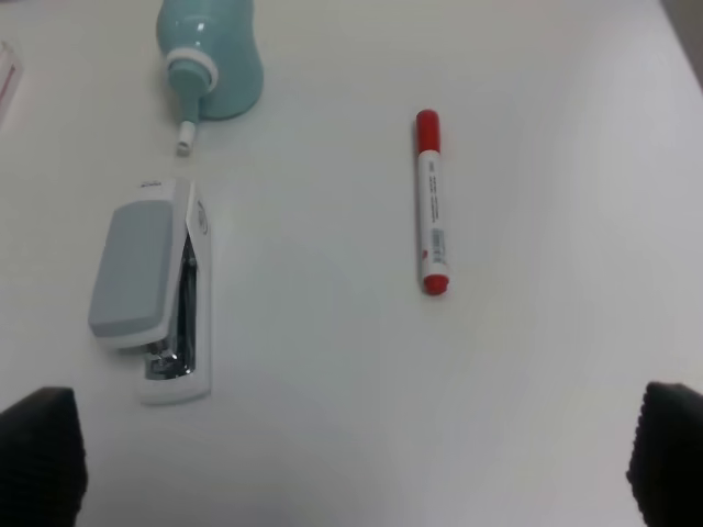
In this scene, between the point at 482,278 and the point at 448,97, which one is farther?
the point at 448,97

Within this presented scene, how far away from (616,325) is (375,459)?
0.149 m

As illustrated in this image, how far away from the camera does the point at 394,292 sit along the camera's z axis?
397 mm

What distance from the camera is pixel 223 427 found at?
371 mm

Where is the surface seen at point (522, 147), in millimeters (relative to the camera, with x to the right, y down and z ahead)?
(114, -79, 439)

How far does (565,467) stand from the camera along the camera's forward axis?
0.327 m

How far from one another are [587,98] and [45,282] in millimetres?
385

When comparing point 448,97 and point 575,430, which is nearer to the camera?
point 575,430

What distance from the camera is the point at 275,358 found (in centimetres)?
38.8

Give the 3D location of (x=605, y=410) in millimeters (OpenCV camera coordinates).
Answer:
(130, 72, 338)

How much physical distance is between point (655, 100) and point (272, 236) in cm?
26.7

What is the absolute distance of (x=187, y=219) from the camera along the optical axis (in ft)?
1.304

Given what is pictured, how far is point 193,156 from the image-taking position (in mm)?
488

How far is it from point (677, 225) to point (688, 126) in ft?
0.257

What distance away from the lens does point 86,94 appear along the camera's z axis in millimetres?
545

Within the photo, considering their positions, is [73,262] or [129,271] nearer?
[129,271]

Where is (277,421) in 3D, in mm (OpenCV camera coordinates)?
(-40, 85, 367)

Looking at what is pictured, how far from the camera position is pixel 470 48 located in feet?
1.640

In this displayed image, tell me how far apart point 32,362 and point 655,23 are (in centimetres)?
48.1

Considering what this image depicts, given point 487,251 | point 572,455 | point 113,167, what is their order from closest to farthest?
point 572,455 < point 487,251 < point 113,167

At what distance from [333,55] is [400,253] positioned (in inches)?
7.80

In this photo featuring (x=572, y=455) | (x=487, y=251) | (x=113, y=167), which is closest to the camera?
(x=572, y=455)

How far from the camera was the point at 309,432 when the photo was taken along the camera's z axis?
360 millimetres
